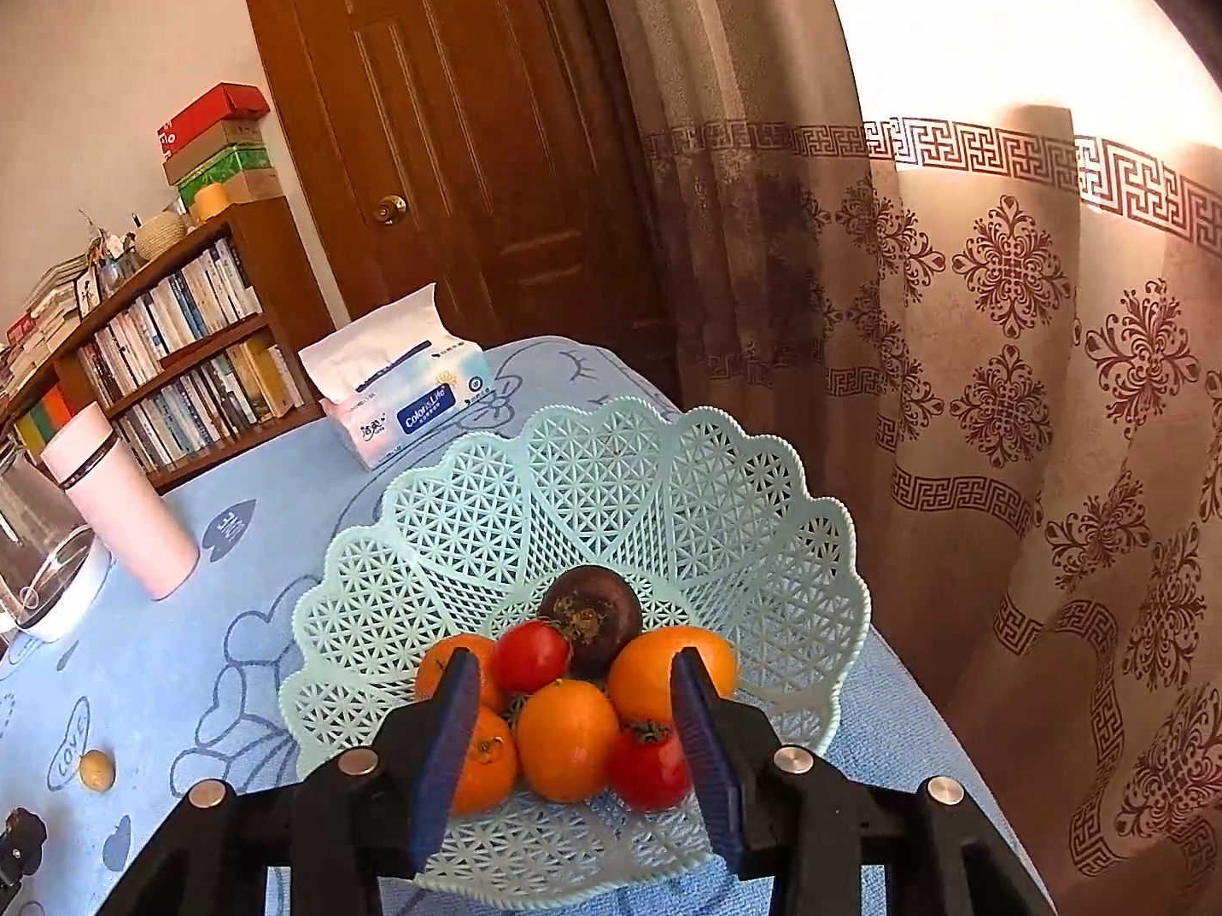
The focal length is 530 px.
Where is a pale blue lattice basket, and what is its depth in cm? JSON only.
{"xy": [702, 512], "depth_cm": 22.8}
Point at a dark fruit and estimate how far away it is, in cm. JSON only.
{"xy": [593, 604], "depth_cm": 19.4}
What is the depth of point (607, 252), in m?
1.092
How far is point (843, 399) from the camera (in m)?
0.763
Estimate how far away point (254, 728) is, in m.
0.218
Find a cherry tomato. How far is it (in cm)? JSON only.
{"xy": [531, 655], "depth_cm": 17.4}
